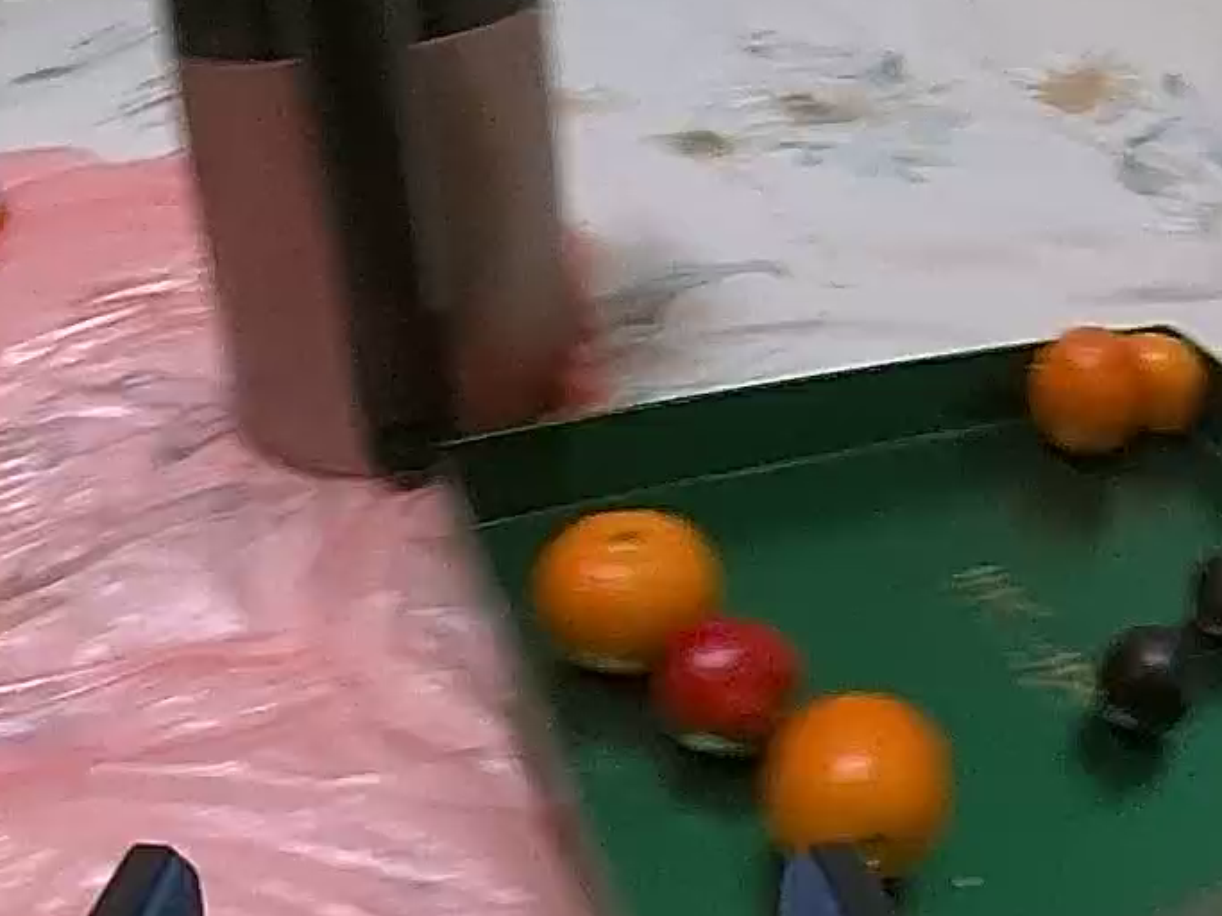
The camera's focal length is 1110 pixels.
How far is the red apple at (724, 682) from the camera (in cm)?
26.2
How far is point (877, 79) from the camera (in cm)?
65.2
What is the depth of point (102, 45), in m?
0.984
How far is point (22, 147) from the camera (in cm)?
73.1
